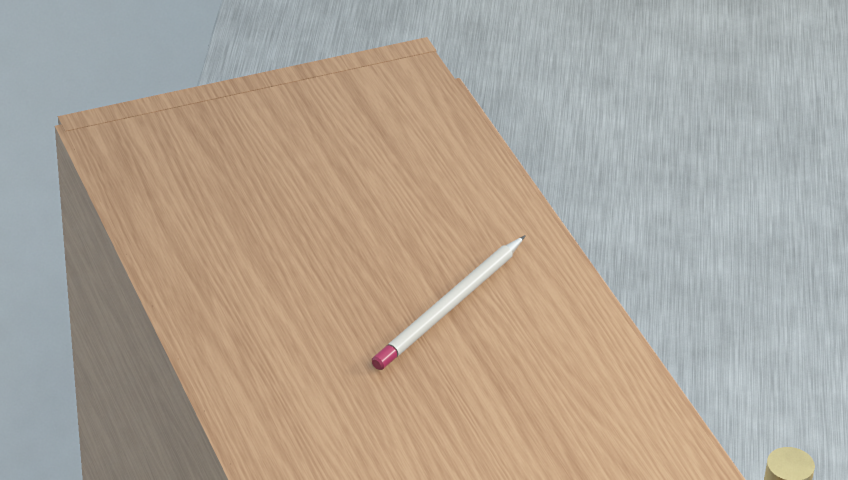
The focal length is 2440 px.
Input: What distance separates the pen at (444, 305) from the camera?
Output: Roughly 112.4 cm from the viewpoint.
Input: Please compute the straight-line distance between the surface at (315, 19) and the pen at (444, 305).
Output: Around 120.1 cm.
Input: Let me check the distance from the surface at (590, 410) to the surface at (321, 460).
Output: approx 12.4 cm
